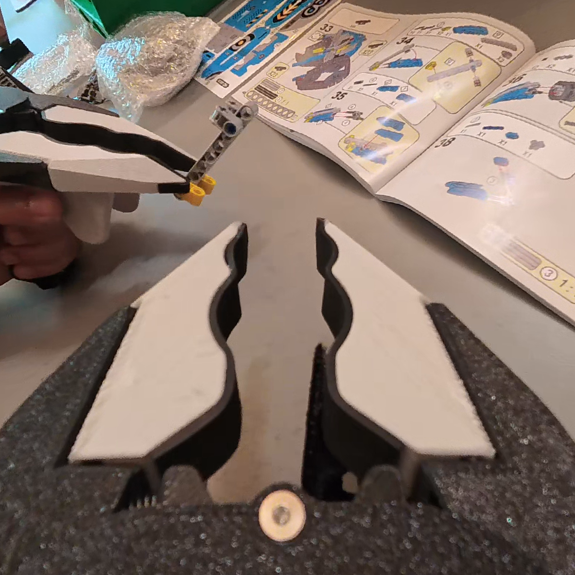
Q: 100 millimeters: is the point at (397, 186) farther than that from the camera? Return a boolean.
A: True
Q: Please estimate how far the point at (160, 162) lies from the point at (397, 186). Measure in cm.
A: 12.6 centimeters.
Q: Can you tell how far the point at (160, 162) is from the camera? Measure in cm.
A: 19.9 centimeters.
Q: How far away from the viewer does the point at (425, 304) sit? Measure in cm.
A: 9.4 centimeters.
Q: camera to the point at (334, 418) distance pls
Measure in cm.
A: 7.5 centimeters.
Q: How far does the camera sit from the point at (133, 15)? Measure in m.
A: 0.394 meters.
